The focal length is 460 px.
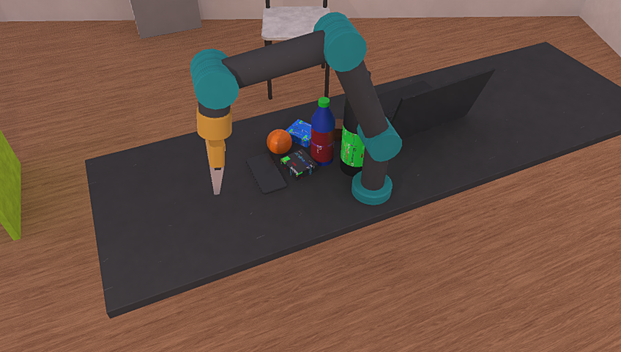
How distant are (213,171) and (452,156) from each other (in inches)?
29.03

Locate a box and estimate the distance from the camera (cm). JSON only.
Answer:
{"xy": [300, 133], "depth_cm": 138.9}

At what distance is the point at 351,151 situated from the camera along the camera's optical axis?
123.3cm

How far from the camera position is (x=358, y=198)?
48.03 inches

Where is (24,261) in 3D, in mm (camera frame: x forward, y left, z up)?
(2131, 1338, -399)

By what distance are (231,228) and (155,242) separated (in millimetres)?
188

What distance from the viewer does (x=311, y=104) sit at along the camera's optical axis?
60.69 inches

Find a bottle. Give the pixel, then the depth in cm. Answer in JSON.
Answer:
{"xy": [323, 133], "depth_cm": 124.0}

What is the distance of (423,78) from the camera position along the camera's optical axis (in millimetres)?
1664

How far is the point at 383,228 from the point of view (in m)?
2.289

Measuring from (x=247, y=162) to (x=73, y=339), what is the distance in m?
1.187

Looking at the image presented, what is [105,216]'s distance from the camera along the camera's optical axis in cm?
118.2

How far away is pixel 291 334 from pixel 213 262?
0.932m

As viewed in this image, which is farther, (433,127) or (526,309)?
(526,309)

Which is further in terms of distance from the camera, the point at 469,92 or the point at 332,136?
the point at 469,92

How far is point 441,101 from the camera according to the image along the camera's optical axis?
1.329m

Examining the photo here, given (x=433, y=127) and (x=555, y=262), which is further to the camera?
(x=555, y=262)

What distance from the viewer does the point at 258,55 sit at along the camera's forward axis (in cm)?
86.9

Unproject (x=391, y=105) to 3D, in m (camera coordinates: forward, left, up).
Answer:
(1.522, -0.271, 0.236)
